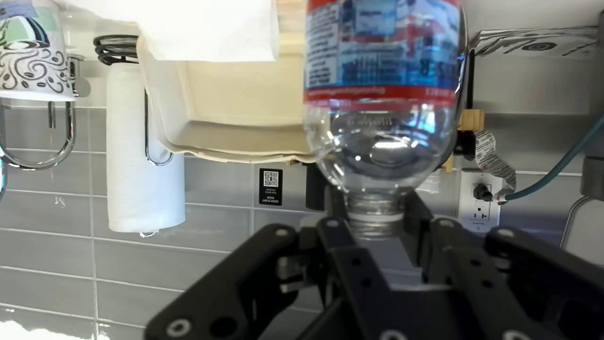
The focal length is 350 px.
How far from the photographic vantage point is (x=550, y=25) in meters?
0.440

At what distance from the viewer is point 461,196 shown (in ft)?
2.037

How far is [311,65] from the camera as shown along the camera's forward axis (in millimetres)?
142

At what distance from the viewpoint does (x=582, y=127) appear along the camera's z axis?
575 mm

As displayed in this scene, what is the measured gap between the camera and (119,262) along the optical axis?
810mm

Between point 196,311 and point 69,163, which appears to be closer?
point 196,311

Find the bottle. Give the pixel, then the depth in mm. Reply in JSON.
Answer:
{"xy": [380, 95], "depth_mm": 126}

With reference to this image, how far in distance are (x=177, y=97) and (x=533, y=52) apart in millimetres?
541

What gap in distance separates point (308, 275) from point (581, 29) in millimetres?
526

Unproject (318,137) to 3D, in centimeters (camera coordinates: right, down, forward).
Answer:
(0.6, -1.4, 14.6)

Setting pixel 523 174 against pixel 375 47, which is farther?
pixel 523 174

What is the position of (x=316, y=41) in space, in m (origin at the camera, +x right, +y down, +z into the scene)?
(0.005, -0.051, 0.137)

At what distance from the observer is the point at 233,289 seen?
0.302 feet

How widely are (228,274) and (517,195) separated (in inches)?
19.31

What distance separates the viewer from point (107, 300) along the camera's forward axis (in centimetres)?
82.9

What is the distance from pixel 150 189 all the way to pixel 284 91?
0.317 m

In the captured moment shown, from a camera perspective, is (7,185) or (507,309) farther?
(7,185)

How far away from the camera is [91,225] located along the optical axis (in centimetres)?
81.8
